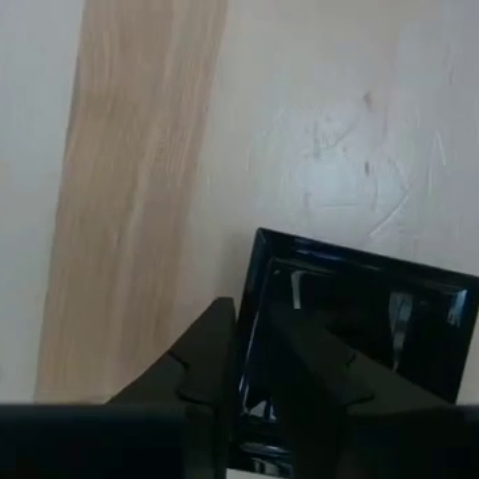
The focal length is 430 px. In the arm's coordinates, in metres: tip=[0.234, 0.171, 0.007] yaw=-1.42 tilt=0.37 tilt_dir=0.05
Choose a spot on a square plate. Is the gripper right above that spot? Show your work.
Square plate: at (366, 326)
Spot straight below the gripper: (242, 308)
Error right in the image ~ 0.027 m
Error up in the image ~ -0.001 m
Image right, in the arm's axes = (cos(yaw), sin(yaw)) = (cos(-1.42), sin(-1.42)) = (0.150, -0.989)
Image up, in the arm's axes = (-sin(yaw), cos(yaw)) = (0.989, 0.150)
Move = error right * image right + error up * image up = 0.027 * (0.150, -0.989) + (-0.001) * (0.989, 0.150) = (0.003, -0.027) m
New position = tip + move = (0.234, 0.171) + (0.003, -0.027) = (0.237, 0.144) m
Length of the move = sqrt(0.003**2 + (-0.027)**2) = 0.027 m
Lined up (within 0.02 m)? 0.027 >= 0.02, so no
